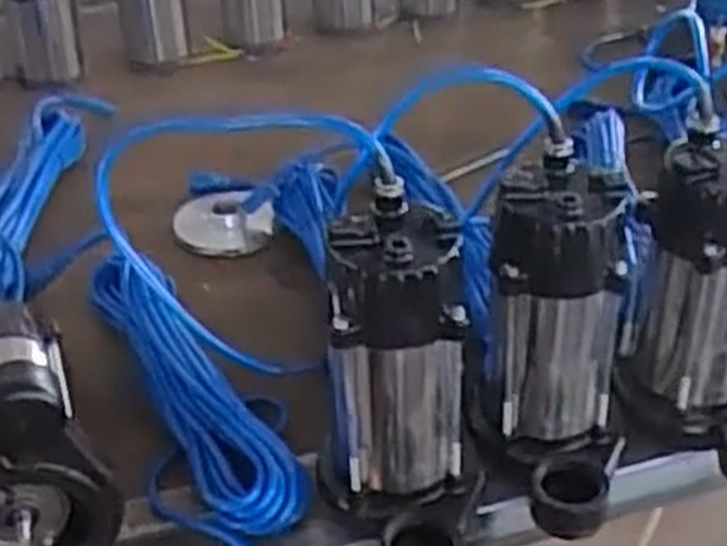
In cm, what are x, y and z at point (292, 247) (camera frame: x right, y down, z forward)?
(-7.4, -2.7, 112.1)

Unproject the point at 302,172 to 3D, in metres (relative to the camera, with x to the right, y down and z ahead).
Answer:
(-0.063, -0.105, 1.117)

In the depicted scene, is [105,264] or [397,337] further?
[105,264]

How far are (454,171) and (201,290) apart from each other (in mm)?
354

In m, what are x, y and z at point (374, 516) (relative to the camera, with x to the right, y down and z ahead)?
(0.008, 0.175, 0.778)

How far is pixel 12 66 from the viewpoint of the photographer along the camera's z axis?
1.476 meters

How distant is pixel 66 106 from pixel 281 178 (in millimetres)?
335

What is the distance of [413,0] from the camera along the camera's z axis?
166.3 cm

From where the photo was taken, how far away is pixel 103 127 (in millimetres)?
1342

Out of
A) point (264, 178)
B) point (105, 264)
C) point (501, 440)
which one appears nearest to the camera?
point (501, 440)

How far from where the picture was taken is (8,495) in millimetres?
740

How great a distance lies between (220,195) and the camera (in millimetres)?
1168

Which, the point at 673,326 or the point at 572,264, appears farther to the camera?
the point at 673,326

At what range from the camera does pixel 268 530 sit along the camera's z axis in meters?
0.787

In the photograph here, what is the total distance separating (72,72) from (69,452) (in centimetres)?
88.2

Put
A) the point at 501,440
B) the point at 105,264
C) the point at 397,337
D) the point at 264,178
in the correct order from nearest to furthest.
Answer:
the point at 397,337
the point at 501,440
the point at 105,264
the point at 264,178

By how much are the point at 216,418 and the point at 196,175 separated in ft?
1.484

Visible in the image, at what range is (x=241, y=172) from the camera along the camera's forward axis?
1213mm

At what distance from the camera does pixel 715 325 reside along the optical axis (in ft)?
2.581

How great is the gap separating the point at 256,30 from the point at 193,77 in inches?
7.68

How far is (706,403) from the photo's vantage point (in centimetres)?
84.4

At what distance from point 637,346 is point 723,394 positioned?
3.02 inches

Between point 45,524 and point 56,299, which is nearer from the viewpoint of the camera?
point 45,524
